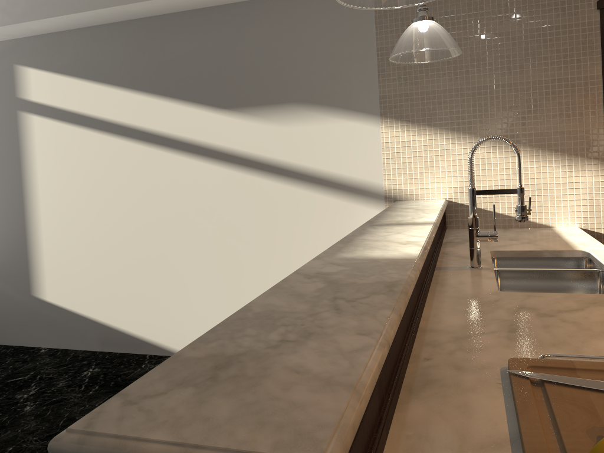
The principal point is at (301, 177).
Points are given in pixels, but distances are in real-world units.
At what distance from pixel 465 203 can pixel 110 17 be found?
9.09ft

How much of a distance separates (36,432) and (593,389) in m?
2.89

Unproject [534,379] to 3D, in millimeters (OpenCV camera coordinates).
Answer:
(460, 400, 1029)

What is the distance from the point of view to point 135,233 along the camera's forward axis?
12.8 ft

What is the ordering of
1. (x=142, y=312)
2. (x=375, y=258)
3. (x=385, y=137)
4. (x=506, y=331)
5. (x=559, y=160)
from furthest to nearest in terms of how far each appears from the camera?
(x=142, y=312)
(x=385, y=137)
(x=559, y=160)
(x=375, y=258)
(x=506, y=331)

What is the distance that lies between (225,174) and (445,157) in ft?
4.90

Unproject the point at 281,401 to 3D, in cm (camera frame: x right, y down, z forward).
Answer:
(-3, 27, 62)

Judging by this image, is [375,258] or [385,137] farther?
[385,137]

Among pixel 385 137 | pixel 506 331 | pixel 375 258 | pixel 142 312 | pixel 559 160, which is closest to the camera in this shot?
pixel 506 331

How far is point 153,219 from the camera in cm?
384

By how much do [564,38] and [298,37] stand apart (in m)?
1.59

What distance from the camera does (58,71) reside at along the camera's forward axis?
4034 millimetres

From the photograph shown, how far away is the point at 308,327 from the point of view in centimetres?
89

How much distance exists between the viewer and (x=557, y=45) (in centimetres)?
297

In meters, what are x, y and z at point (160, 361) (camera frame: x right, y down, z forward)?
(-1.02, 1.33, 3.76)

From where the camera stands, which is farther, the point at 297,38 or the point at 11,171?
the point at 11,171

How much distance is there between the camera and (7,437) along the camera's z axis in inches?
110

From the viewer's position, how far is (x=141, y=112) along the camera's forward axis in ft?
12.6

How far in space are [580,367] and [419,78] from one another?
7.81 ft

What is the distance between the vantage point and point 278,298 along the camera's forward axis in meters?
1.10

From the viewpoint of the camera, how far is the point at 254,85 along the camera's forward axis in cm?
355

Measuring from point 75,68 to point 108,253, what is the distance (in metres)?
1.44
